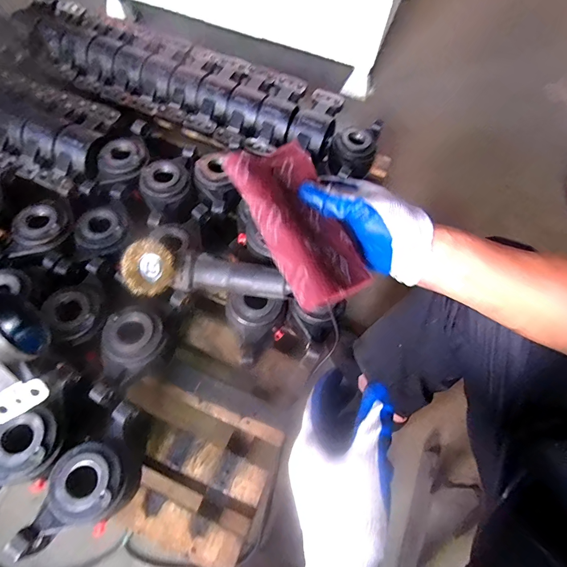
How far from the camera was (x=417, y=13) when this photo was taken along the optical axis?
1.486m

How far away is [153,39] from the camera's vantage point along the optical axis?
962 millimetres

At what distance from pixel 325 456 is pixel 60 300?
564 millimetres

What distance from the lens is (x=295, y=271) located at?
0.979 ft

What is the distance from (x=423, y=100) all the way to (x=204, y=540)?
5.493 ft

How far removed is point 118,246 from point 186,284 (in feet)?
0.626

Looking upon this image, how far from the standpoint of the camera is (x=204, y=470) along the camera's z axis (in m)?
0.597

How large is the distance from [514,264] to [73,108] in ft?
3.164

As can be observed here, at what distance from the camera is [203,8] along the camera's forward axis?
1190mm

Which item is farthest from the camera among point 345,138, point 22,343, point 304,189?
point 345,138

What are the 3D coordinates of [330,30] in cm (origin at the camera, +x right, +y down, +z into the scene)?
(14.8, -79.5, 110.0)

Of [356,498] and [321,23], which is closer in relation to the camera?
[356,498]

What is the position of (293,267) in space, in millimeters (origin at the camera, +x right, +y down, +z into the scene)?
(8, -14, 299)

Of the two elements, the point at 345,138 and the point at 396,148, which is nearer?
the point at 345,138

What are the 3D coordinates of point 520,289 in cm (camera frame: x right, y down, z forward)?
(22.8, 0.5, 33.6)

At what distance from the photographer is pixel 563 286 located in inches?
13.00

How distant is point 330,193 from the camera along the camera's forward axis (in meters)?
0.336

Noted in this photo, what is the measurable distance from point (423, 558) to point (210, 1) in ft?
5.262

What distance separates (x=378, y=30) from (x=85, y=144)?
3.064 ft

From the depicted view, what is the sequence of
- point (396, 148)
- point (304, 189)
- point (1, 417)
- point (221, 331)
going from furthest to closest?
point (396, 148) → point (221, 331) → point (1, 417) → point (304, 189)

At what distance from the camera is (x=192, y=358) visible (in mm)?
799

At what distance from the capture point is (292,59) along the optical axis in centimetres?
123.8

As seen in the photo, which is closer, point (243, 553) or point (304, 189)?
point (304, 189)
